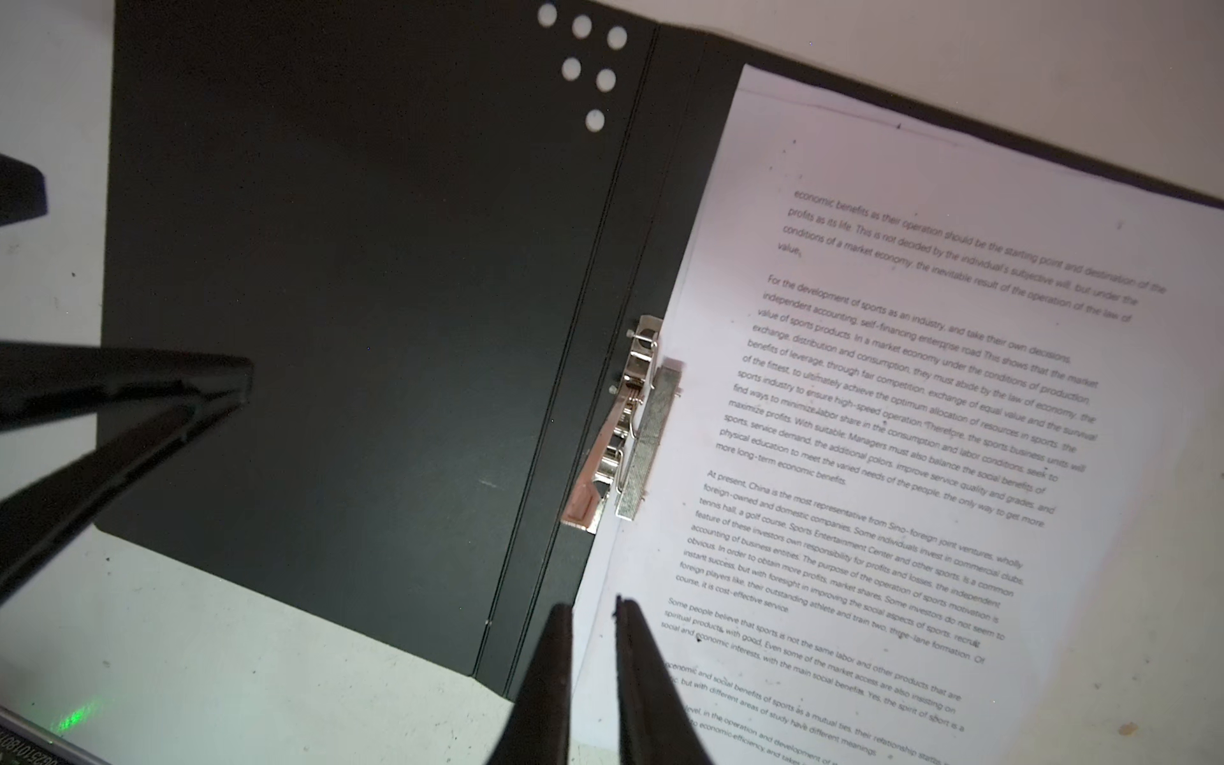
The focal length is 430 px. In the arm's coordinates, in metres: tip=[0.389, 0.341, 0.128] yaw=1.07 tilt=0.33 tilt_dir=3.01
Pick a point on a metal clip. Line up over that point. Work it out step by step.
Metal clip: at (628, 424)
Spot straight below the gripper: (606, 507)
Gap right in the picture ~ 0.006 m
Gap up in the picture ~ 0.017 m
Picture right, in the arm's axes = (cos(yaw), sin(yaw)) = (cos(1.07), sin(1.07)) = (0.480, 0.877)
Picture up, in the arm's axes = (-sin(yaw), cos(yaw)) = (-0.877, 0.480)
Move = gap right * picture right + gap up * picture up = 0.006 * (0.480, 0.877) + 0.017 * (-0.877, 0.480) = (-0.012, 0.013) m
Goal = tip + move = (0.389, 0.341) + (-0.012, 0.013) = (0.377, 0.354) m
Distance to move = sqrt((-0.012)**2 + 0.013**2) = 0.018 m
Already lined up (within 0.02 m)? 0.018 < 0.02, so yes
